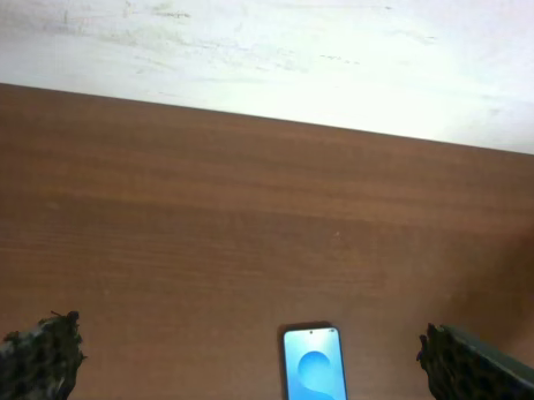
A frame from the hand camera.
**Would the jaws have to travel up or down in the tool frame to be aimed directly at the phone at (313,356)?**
In the tool frame, the vertical direction toward the phone at (313,356) is down.

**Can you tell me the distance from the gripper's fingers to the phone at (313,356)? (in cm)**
The fingertips are 40.8 cm from the phone at (313,356).

